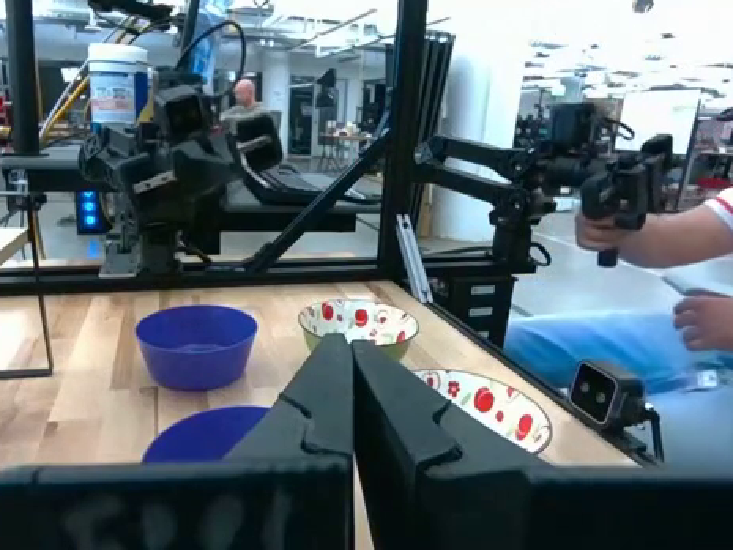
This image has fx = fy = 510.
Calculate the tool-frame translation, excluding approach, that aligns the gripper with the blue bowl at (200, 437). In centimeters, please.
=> Shift 8.6 centimeters to the left and 17.4 centimeters down.
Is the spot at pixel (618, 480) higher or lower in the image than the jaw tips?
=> In the image, the spot at pixel (618, 480) appears lower than the jaw tips.
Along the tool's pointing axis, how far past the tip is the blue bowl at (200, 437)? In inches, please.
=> Around 7.8 inches to go.
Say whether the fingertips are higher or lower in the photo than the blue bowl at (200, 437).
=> The fingertips are higher in the photo.
